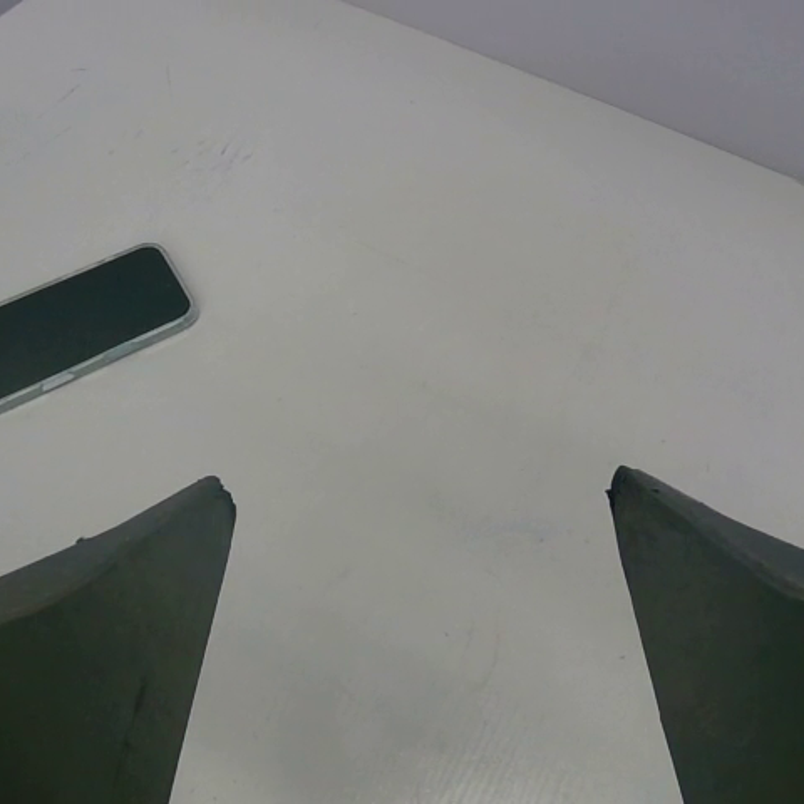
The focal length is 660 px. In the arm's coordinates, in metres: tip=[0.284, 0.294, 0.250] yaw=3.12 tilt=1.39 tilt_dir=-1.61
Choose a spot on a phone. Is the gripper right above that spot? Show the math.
Phone: pixel (29, 344)
Going straight down, the gripper lands at: (394, 653)
Error right in the image ~ -0.236 m
Error up in the image ~ 0.182 m
Image right, in the arm's axes = (cos(yaw), sin(yaw)) = (cos(3.12), sin(3.12)) = (-1.000, 0.022)
Image up, in the arm's axes = (-sin(yaw), cos(yaw)) = (-0.022, -1.000)
Move = error right * image right + error up * image up = -0.236 * (-1.000, 0.022) + 0.182 * (-0.022, -1.000) = (0.232, -0.187) m
Target = tip + move = (0.284, 0.294) + (0.232, -0.187) = (0.516, 0.107) m
Distance to move = sqrt(0.232**2 + (-0.187)**2) = 0.298 m
Lined up (within 0.02 m)? 0.298 >= 0.02, so no
